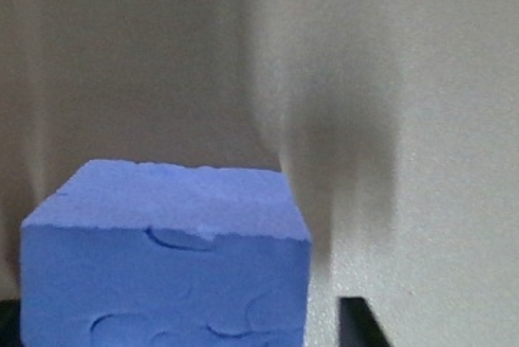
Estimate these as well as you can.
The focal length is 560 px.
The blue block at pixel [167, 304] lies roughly 0.052 m from the fingertips.
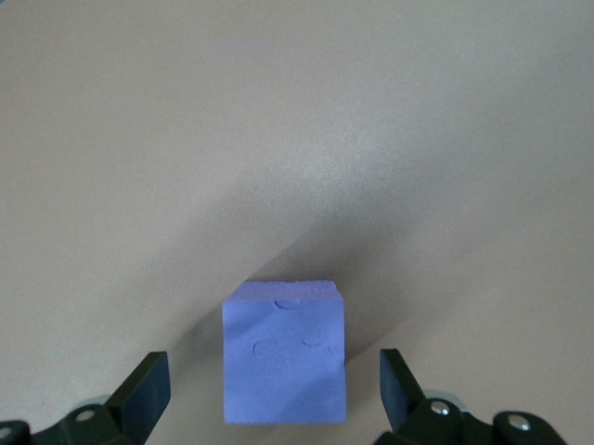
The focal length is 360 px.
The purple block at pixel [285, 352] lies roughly 0.011 m from the fingertips.
